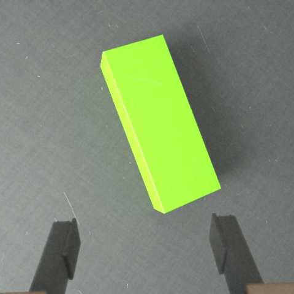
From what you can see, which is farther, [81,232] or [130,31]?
[130,31]

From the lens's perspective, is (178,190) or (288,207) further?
(288,207)

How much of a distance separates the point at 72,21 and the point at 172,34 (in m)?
0.085

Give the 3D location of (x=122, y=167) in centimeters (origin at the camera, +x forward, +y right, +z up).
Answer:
(22.8, -2.0, -1.6)

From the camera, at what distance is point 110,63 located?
202 mm

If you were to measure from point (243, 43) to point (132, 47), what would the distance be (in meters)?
0.116

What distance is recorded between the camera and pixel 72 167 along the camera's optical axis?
220mm

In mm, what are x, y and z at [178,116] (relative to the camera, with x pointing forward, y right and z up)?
(210, 23, 22)

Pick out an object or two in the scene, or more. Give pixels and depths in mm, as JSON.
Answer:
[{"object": "block", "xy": [159, 123], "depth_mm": 206}]

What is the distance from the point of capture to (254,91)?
26.1 centimetres

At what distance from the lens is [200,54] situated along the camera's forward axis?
0.826ft

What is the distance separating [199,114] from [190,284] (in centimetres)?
14.1

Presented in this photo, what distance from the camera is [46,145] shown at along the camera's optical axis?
0.217 metres

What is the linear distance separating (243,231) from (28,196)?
0.585ft

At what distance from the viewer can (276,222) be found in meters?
0.255

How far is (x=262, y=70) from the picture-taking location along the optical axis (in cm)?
26.5

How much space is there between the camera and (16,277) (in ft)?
0.671
